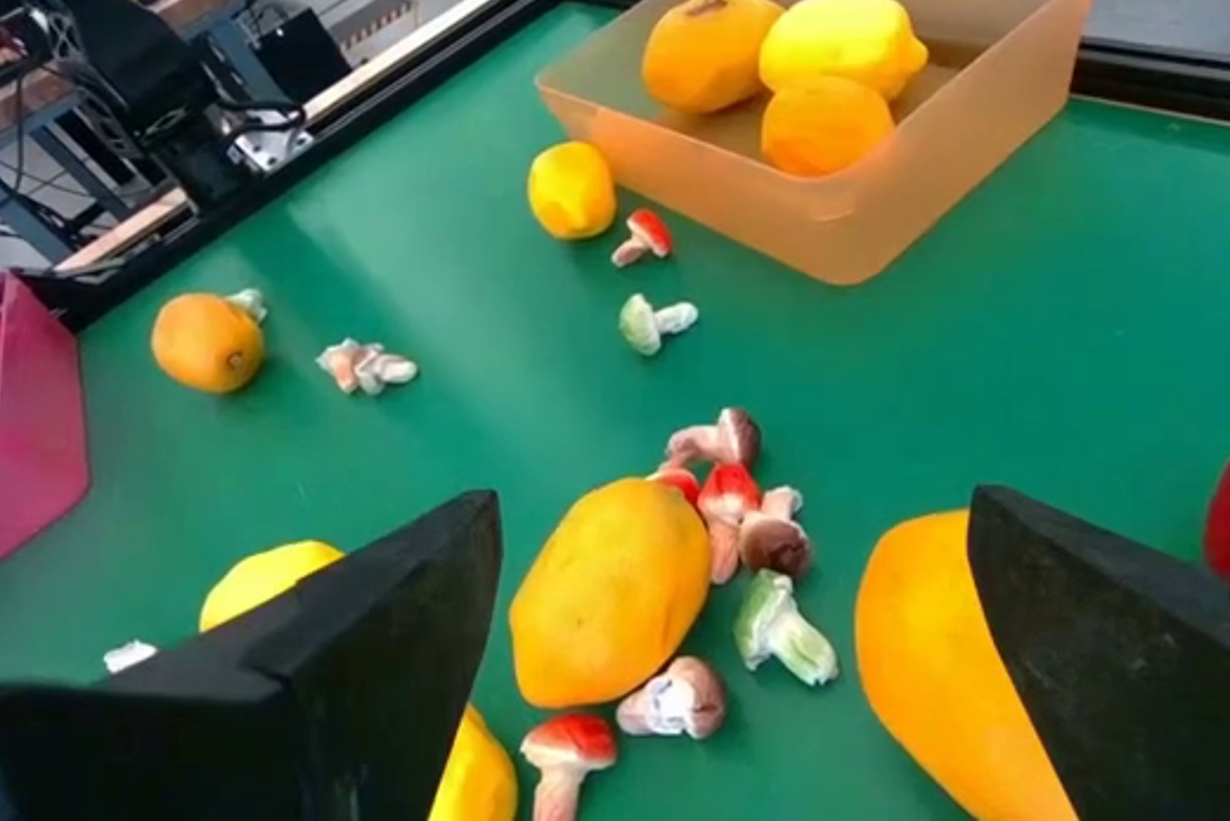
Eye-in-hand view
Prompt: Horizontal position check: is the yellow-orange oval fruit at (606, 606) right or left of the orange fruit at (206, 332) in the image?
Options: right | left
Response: right

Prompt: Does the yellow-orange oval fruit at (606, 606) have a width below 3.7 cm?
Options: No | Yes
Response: No

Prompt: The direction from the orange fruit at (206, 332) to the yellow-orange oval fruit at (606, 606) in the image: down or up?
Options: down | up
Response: down

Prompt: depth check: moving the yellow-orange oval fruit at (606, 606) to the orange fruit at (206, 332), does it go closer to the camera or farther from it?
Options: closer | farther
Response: farther

